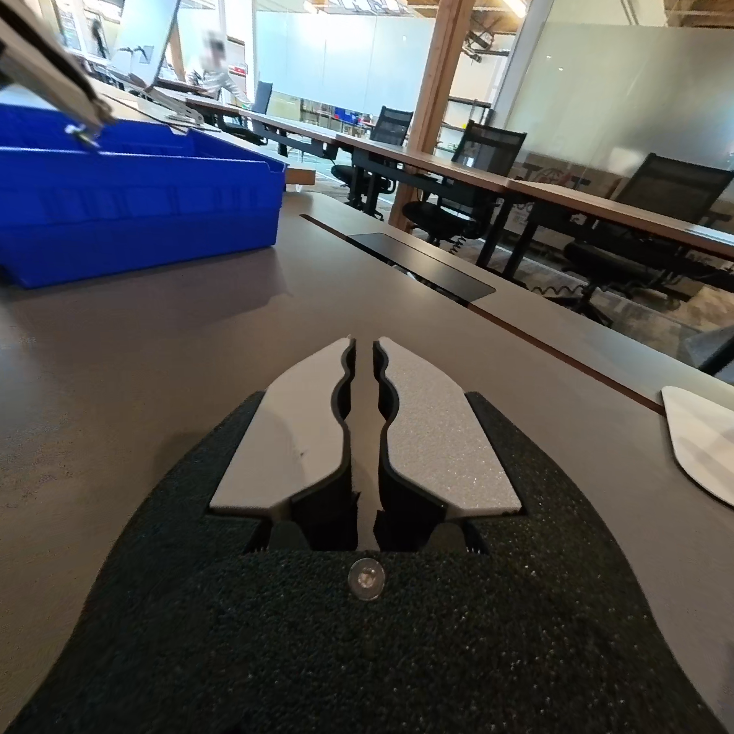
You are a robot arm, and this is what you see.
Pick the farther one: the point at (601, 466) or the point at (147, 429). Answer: The point at (601, 466).
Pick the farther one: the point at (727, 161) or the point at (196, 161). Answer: The point at (727, 161).
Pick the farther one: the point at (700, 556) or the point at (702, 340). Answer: The point at (702, 340).
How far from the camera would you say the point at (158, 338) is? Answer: 24.6 centimetres.
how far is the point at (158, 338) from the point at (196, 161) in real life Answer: 18.3 centimetres.
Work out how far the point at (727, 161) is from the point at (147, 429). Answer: 396.7 centimetres.
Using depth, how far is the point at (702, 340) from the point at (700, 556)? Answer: 214.6 centimetres.
